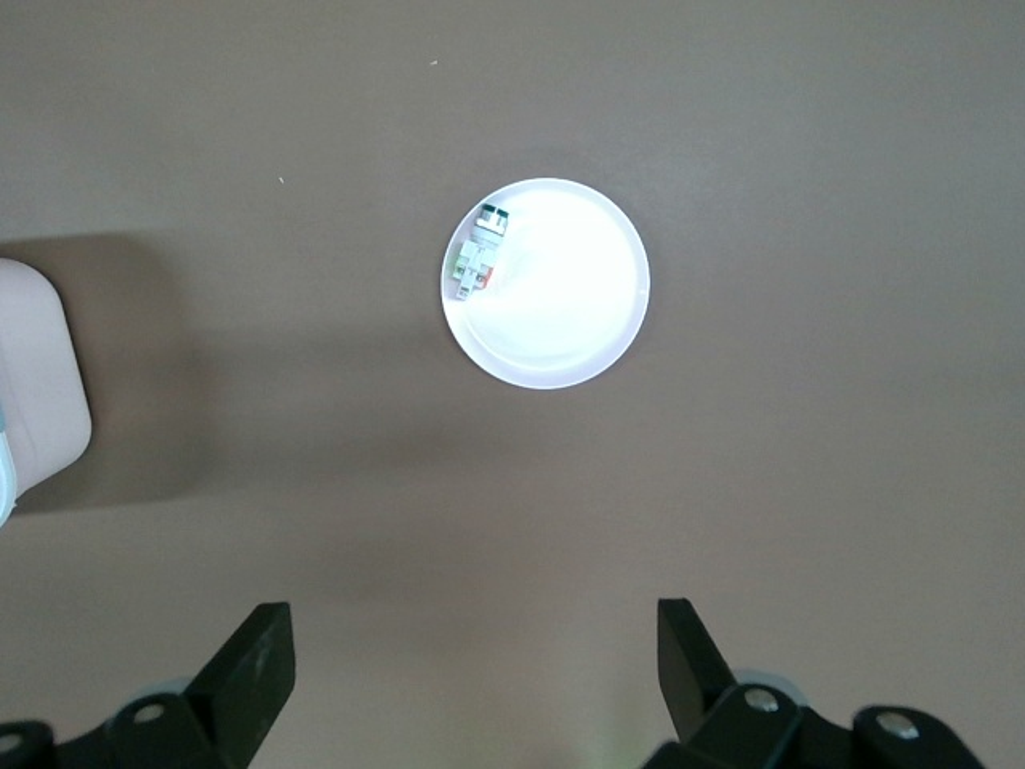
> How wide should I open the fingers to get around the plate @ 561,308? Answer in millimeters. No need to be exact.
It's about 185 millimeters across.
> How far from the camera would you say the plate @ 561,308 is? Answer in millimeters. No need to be exact.
It's roughly 567 millimeters from the lens.
